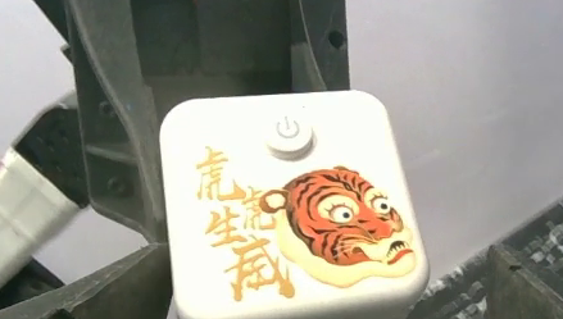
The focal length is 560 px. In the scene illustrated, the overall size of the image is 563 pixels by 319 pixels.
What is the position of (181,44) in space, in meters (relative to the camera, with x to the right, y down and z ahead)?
(-0.041, -0.048, 0.242)

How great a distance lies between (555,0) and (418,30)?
0.634 feet

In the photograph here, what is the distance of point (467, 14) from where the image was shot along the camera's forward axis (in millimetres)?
721

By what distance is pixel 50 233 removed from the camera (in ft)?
1.33

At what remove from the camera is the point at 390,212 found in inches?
4.91

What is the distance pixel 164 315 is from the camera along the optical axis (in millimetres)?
147

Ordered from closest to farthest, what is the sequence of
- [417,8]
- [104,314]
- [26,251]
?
[104,314] < [26,251] < [417,8]

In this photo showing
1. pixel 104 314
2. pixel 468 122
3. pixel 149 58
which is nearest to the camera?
pixel 104 314

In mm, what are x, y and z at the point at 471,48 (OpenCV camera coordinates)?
(257, -151, 734)

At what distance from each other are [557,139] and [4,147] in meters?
0.75

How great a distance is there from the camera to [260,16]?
24.3 centimetres

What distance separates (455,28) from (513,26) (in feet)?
0.27

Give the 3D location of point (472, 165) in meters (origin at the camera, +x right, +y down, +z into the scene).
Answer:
(0.278, 0.009, 0.781)

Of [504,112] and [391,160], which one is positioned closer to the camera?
[391,160]

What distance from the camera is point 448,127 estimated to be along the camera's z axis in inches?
30.07

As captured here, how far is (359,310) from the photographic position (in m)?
0.12

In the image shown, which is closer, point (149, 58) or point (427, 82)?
point (149, 58)

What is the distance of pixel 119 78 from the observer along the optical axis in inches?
7.79

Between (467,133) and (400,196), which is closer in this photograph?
(400,196)

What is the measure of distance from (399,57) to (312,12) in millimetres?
531

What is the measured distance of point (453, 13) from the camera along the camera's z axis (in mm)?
720

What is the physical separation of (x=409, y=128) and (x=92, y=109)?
59.8cm

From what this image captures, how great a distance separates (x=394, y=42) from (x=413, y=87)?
2.60 inches
